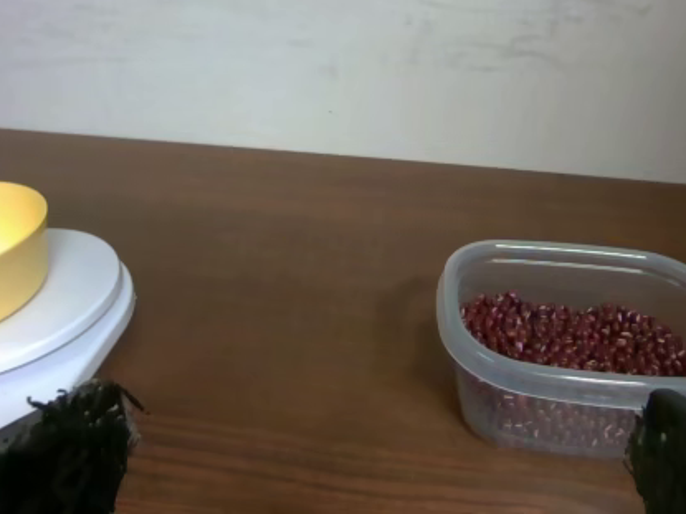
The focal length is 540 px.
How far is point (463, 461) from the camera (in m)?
0.282
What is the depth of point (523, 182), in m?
0.595
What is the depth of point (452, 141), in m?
0.618
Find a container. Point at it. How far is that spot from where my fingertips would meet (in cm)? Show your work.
Where the fingertips would meet: at (385, 412), depth ≈ 9.5 cm
Container: at (541, 407), depth ≈ 26.2 cm
Ahead = object depth - fingertip depth = 26.2 - 9.5 = 16.7 cm
Right of the fingertips ≈ 7.6 cm
Down from the fingertips ≈ 5.9 cm
Distance = sqrt(ahead^2 + right^2 + down^2) = sqrt(16.7^2 + 7.6^2 + 5.9^2) = 19.3 cm
